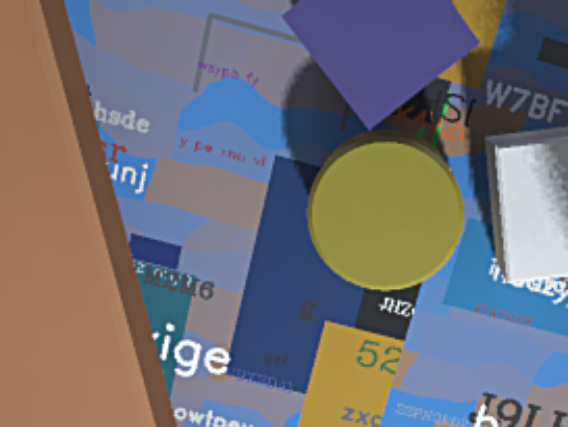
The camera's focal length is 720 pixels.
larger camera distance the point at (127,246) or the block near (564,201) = The point at (127,246)
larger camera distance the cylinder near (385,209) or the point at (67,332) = The point at (67,332)
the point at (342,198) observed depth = 19 cm
